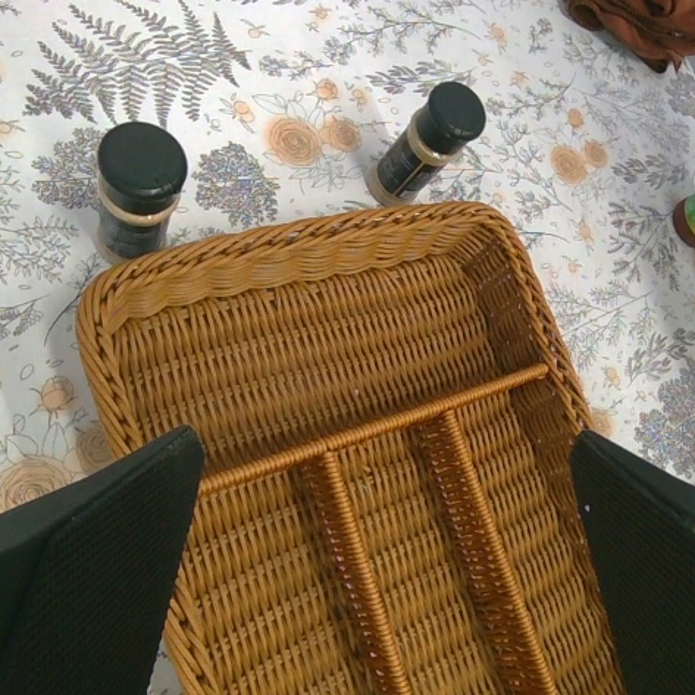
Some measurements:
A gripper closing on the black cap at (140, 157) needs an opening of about 40 millimetres.
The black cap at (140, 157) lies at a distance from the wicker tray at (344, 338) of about 178 millimetres.
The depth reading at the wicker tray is 432 millimetres.
